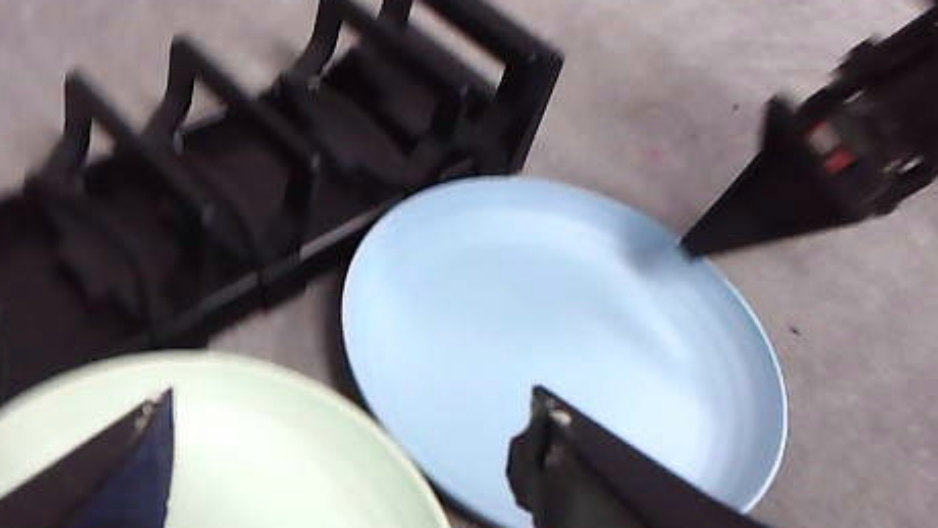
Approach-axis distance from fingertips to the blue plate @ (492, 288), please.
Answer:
Estimated 31.2 centimeters.
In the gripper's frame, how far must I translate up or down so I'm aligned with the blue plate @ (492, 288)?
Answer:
It's 11.7 centimeters down in the gripper's frame.
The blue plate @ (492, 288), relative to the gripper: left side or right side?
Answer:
Confirmed: right.
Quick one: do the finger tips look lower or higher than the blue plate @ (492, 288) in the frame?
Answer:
In the frame, the finger tips appear lower than the blue plate @ (492, 288).
